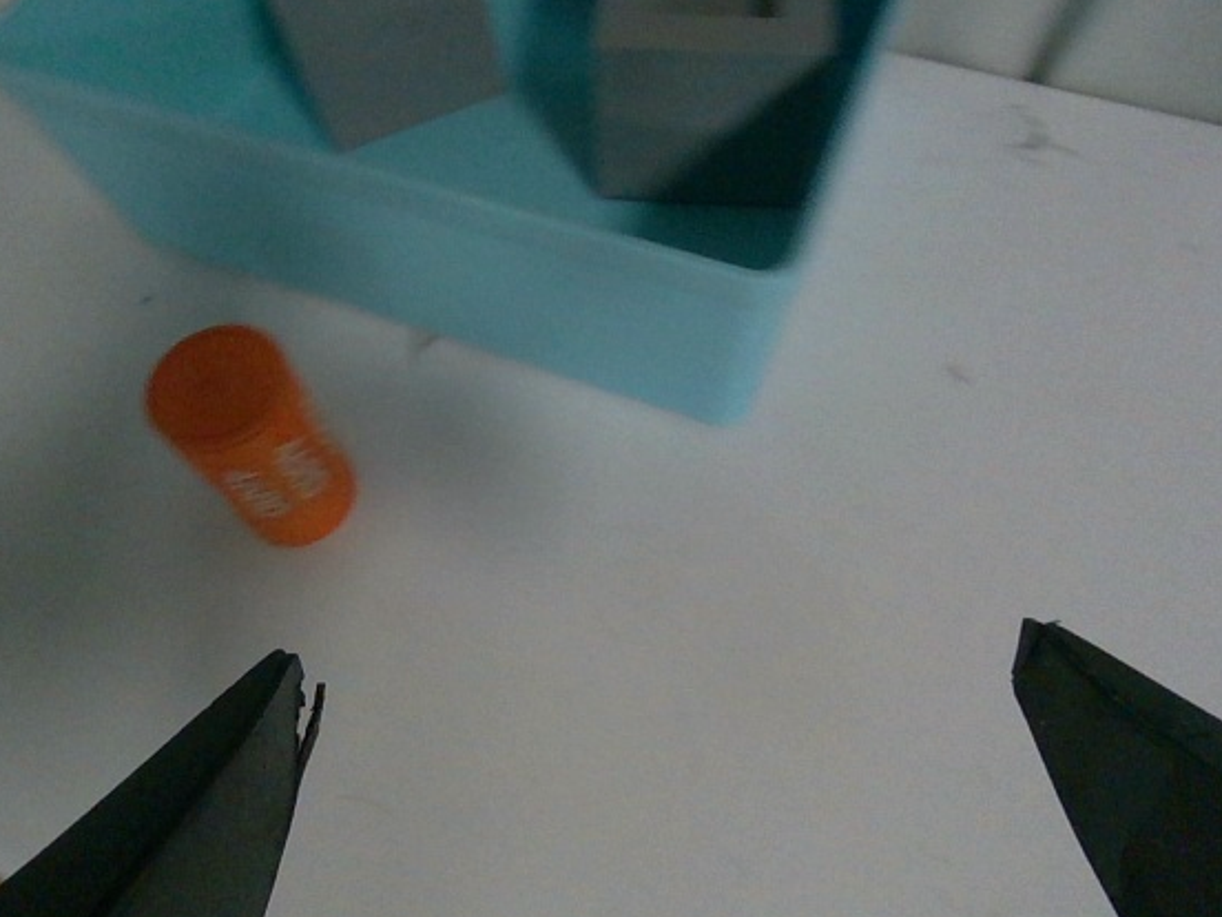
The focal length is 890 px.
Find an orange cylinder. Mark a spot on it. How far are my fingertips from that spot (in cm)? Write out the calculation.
Where the fingertips would meet: pixel (621, 658), depth ≈ 10.0 cm
Orange cylinder: pixel (229, 404), depth ≈ 26.8 cm
Ahead = object depth - fingertip depth = 26.8 - 10.0 = 16.8 cm
Right of the fingertips ≈ -10.6 cm
Down from the fingertips ≈ -4.0 cm
Distance = √(ahead² + right² + down²) = √(16.8² + (-10.6)² + (-4.0)²) = 20.3 cm
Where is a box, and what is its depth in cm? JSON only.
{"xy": [465, 227], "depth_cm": 28.4}
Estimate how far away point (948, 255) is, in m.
0.377
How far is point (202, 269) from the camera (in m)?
0.404
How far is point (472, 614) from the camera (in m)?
0.319
